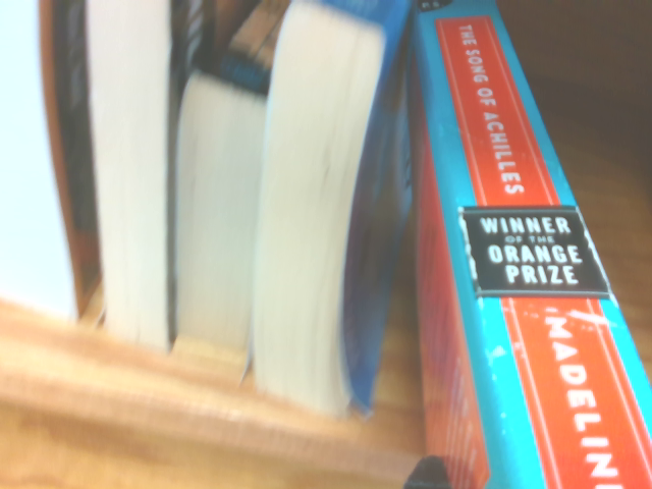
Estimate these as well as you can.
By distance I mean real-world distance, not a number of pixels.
A straight line from pixel (636,290) to pixel (603,207) would be 64 mm long.
Pixel (603,207) appears at a camera distance of 363 mm.
Pixel (563,136) has a depth from the camera of 412 mm.
Between pixel (636,290) and pixel (599,169), the one lying at greater depth is pixel (599,169).
